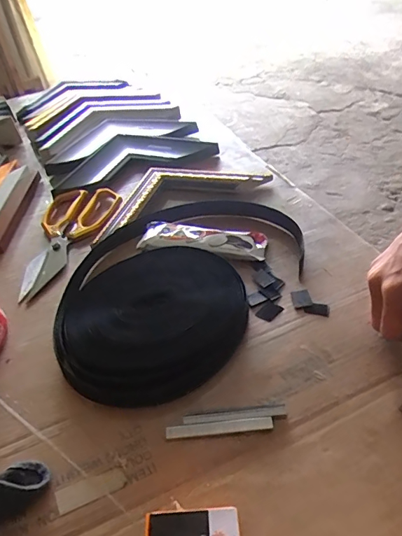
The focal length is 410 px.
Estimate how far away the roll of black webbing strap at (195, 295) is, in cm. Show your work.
Opposite edges: (257, 203), (87, 399)
Actual span across the view ≈ 30.2 cm
Span in pixels = √((257 − 87)² + (399 − 203)²) = 259 px
Distance = focal length × actual span / span in pixels = 410 × 30.2 / 259 = 47.8 cm
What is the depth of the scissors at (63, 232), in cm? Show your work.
Opposite edges: (118, 194), (17, 303)
Actual span across the view ≈ 20.5 cm
Span in pixels = √((118 − 17)² + (303 − 194)²) = 149 px
Distance = focal length × actual span / span in pixels = 410 × 20.5 / 149 = 56.4 cm
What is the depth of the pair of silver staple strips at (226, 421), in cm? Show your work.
Opposite edges: (165, 428), (286, 415)
Actual span across the view ≈ 10.3 cm
Span in pixels = √((286 − 165)² + (428 − 415)²) = 122 px
Distance = focal length × actual span / span in pixels = 410 × 10.3 / 122 = 34.6 cm
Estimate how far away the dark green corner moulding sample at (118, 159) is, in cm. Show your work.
Opposite edges: (54, 188), (218, 145)
Actual span across the view ≈ 29.3 cm
Span in pixels = √((218 − 54)² + (188 − 145)²) = 170 px
Distance = focal length × actual span / span in pixels = 410 × 29.3 / 170 = 70.7 cm
